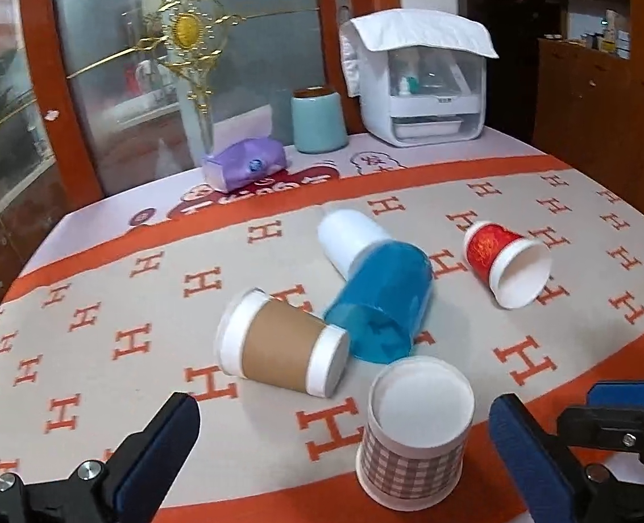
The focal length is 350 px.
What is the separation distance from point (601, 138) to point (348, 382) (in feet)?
6.967

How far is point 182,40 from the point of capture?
24.46 inches

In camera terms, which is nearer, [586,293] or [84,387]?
[84,387]

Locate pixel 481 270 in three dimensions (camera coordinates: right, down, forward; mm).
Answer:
(155, 7, 317)

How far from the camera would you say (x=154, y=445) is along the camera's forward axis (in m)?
0.073

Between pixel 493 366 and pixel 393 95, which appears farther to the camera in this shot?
pixel 393 95

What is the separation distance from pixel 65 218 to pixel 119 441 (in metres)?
0.712

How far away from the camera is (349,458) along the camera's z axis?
0.700ft

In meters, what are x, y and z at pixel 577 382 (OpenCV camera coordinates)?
(0.217, 0.097, 0.225)

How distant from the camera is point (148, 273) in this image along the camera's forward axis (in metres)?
0.433

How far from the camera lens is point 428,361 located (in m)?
0.174

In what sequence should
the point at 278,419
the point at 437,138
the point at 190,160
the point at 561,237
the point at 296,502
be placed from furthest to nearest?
the point at 190,160 → the point at 437,138 → the point at 561,237 → the point at 278,419 → the point at 296,502

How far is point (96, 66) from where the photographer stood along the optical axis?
1.932 feet

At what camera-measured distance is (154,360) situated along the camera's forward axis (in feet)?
1.010

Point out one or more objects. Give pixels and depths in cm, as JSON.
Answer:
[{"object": "checked grey-and-white paper cup", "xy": [415, 448], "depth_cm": 13.8}]

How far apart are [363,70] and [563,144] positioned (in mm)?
1808

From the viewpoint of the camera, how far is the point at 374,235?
13.06 inches
